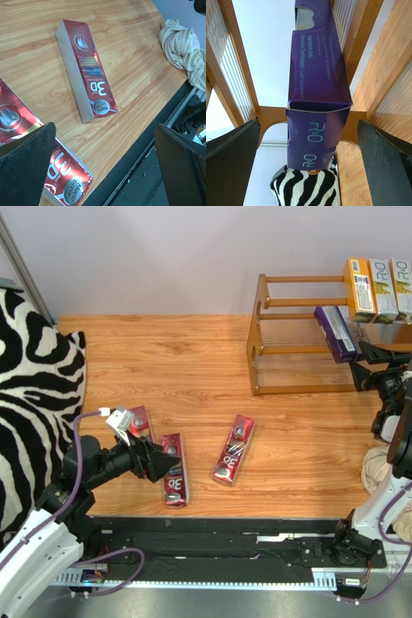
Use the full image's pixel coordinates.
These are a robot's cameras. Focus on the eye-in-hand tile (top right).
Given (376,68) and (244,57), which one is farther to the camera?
(376,68)

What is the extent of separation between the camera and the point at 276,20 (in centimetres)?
42.0

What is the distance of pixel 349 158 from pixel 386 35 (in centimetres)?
47.2

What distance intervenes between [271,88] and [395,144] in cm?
58.5

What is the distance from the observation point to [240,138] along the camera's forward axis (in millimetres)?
111

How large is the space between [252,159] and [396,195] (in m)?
0.095

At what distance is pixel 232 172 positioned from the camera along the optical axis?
9.9cm

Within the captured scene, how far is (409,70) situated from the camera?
0.309m

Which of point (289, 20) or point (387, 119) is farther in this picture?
point (289, 20)

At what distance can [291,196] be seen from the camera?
2.825ft

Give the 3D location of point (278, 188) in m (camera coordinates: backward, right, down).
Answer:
(-0.924, -0.153, 0.431)

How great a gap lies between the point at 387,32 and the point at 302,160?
0.361 metres

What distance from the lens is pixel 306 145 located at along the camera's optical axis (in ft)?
0.446

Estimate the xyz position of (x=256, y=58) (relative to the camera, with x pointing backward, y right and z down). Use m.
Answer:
(-0.526, -0.150, -0.127)

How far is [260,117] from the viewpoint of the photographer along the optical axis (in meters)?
0.423

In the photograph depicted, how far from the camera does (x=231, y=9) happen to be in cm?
23.8

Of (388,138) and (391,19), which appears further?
(391,19)
